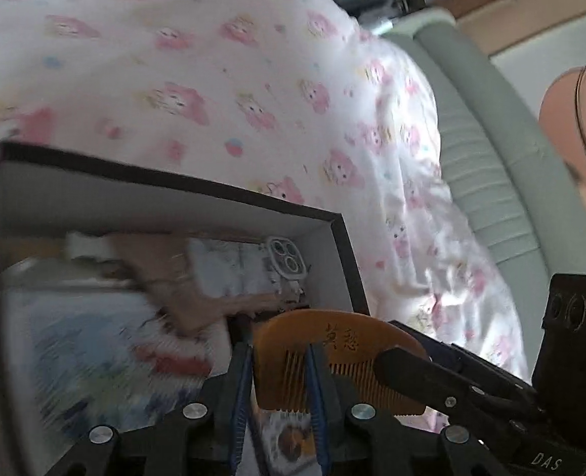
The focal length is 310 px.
How much more remote from the camera is point x=222, y=280 than point x=137, y=256? [centimetres] No need to be exact. Answer in JSON. Answer: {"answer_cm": 3}
I'd like the distance from the camera to point x=224, y=314. [centimetres] No need to be exact. Answer in JSON. Answer: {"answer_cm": 22}
Depth of point x=89, y=212 from the viewer? [centimetres] No need to be exact. Answer in JSON. Answer: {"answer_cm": 17}
Depth estimate for point x=214, y=259, please. [centimetres] No need to be exact. Answer in JSON. Answer: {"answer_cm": 24}
What distance separates point x=390, y=55 from the camera? [centimetres] No need to be exact. Answer in JSON. Answer: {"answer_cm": 71}
